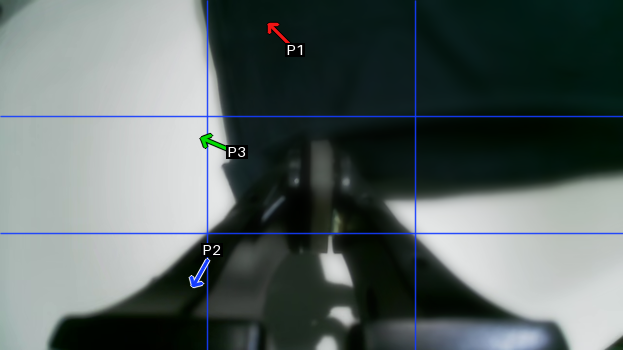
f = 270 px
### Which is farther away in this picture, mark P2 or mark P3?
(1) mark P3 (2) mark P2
(1) mark P3

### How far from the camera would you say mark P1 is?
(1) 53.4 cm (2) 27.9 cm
(2) 27.9 cm

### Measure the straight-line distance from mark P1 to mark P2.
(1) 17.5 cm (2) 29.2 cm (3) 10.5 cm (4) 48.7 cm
(2) 29.2 cm

